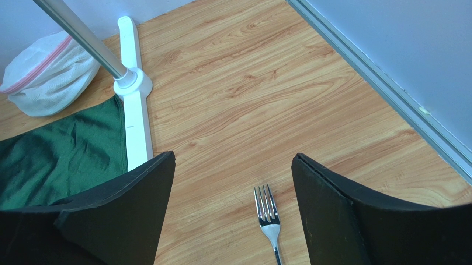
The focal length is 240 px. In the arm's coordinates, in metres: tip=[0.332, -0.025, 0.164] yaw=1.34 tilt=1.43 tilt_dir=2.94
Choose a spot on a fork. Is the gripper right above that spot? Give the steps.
Fork: pixel (267, 216)
Going straight down, the gripper lands at: (258, 212)
Gap right in the image: about 0.011 m
Gap up in the image: about -0.006 m
Image right, in the arm's axes = (cos(yaw), sin(yaw)) = (cos(1.34), sin(1.34)) = (0.229, 0.973)
Image up, in the arm's axes = (-sin(yaw), cos(yaw)) = (-0.973, 0.229)
Move = gap right * image right + gap up * image up = 0.011 * (0.229, 0.973) + (-0.006) * (-0.973, 0.229) = (0.008, 0.009) m
Target = tip + move = (0.332, -0.025) + (0.008, 0.009) = (0.340, -0.016) m
Length of the move = sqrt(0.008^2 + 0.009^2) = 0.012 m
Lined up (within 0.02 m)? 0.012 < 0.02, so yes
